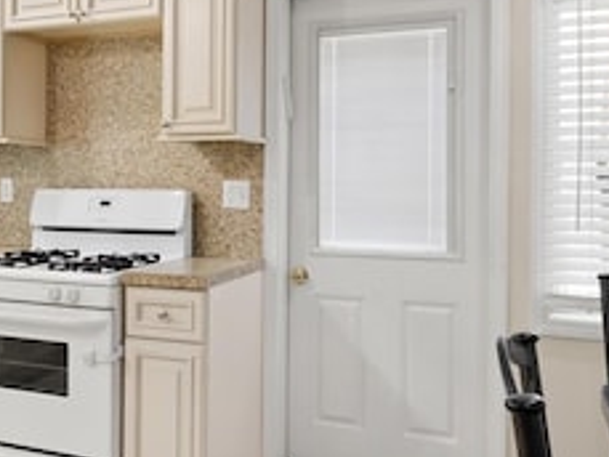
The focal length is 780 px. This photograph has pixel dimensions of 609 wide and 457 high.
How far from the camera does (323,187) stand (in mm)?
3184

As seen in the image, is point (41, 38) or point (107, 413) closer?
point (107, 413)

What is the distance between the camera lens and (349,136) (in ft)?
10.3

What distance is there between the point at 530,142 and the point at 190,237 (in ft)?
4.44

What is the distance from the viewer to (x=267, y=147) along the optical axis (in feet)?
10.2

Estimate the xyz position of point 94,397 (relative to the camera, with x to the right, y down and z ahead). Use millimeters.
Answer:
(-725, 572, 2634)

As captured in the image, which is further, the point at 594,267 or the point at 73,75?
the point at 73,75

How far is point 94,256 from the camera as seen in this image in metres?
3.12

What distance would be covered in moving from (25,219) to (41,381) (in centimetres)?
102

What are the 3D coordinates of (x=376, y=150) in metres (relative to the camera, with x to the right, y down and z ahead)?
(0.27, -0.31, 3.12)

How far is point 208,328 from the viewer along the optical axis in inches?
103

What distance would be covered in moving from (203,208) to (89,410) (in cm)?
97

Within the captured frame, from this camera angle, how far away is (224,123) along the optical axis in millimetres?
2825

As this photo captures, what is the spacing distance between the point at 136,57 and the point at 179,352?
1.37 metres

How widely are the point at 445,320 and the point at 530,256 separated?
0.42m

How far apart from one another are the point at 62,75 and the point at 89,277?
4.04 ft

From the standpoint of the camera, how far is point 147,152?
10.8 feet

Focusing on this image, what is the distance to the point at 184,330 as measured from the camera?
8.54 ft

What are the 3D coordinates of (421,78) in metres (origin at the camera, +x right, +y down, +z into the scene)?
(0.43, -0.58, 3.06)

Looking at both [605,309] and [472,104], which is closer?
[605,309]

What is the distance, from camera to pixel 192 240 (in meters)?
3.23
